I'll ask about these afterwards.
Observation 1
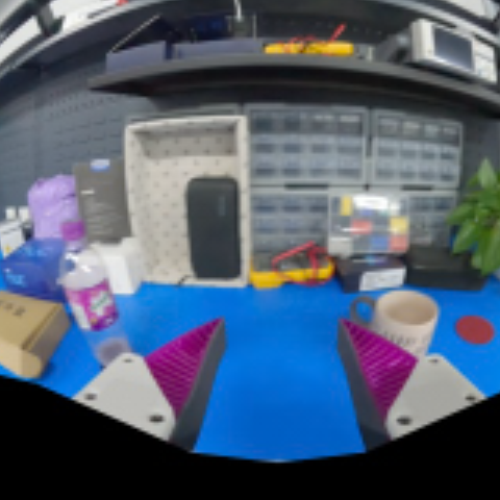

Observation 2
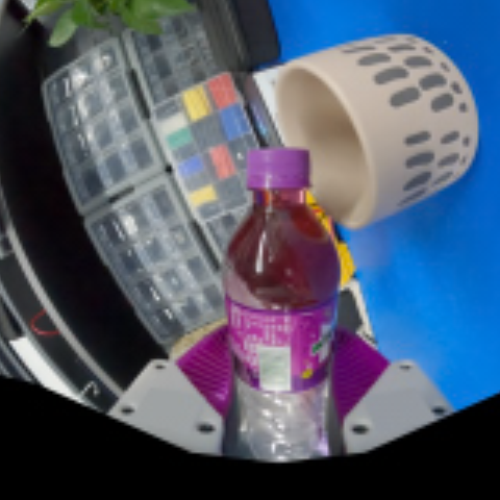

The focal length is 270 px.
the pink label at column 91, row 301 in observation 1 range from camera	0.259m
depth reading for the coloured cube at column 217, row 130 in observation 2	0.356m
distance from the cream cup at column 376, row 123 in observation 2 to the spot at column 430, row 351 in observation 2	0.338m
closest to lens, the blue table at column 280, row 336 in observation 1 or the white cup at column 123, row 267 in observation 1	the blue table
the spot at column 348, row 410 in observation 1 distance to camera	0.281m
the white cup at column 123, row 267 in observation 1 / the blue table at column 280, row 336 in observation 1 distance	0.341m
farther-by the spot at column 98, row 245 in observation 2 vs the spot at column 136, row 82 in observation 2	0.060m
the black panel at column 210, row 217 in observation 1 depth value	0.529m
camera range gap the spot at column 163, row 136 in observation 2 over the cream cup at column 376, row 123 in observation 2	0.275m
